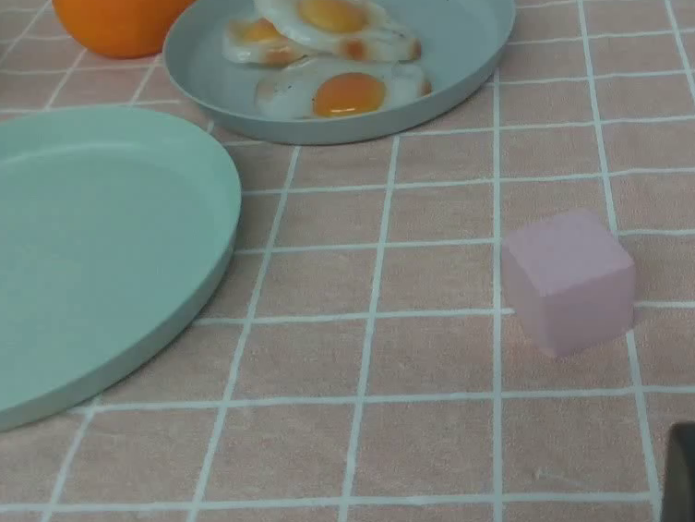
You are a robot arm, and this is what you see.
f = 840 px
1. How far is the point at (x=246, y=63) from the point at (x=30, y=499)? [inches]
Approx. 10.3 inches.
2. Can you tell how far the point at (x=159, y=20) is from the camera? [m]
Approx. 0.488 metres.
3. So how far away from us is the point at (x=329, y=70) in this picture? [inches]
Approx. 17.4 inches.
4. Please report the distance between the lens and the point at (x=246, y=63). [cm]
Approx. 46.6 centimetres.
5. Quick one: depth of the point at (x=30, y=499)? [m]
Approx. 0.287 metres.
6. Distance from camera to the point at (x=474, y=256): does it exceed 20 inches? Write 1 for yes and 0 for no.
0
